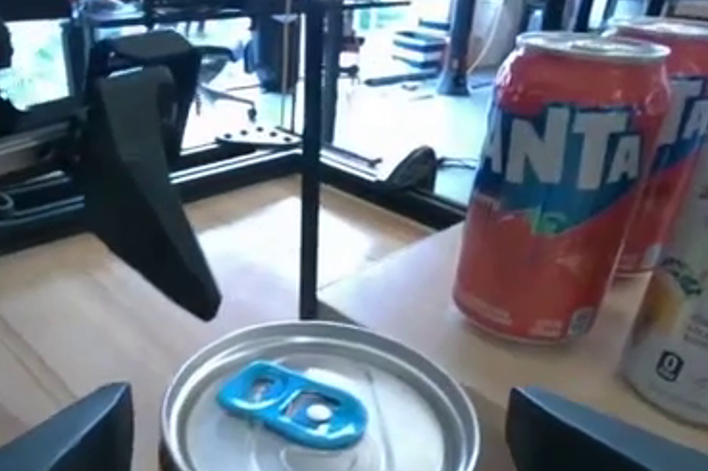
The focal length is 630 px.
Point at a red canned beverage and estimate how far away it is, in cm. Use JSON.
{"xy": [583, 93], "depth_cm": 21.8}
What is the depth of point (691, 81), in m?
0.272
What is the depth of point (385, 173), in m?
0.530
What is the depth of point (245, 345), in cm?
12.5
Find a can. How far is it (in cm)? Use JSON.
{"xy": [318, 448], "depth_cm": 10.7}
